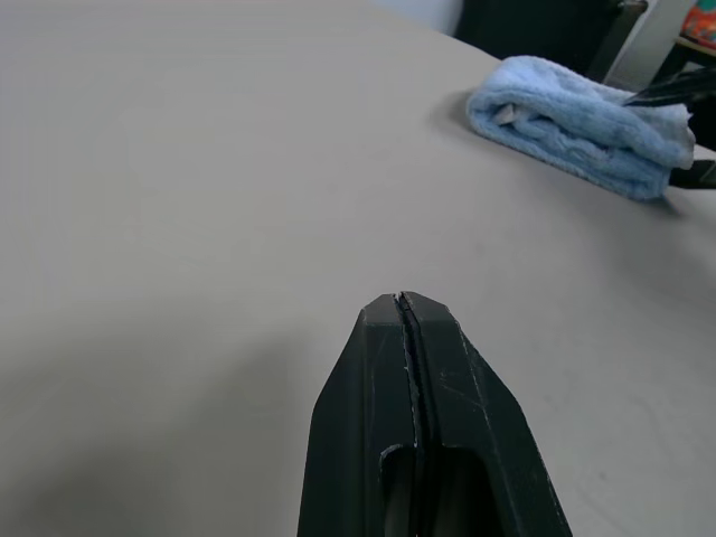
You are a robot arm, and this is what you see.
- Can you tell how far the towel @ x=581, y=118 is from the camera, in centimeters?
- 32.9 centimeters.
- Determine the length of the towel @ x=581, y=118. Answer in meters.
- close to 0.166 meters
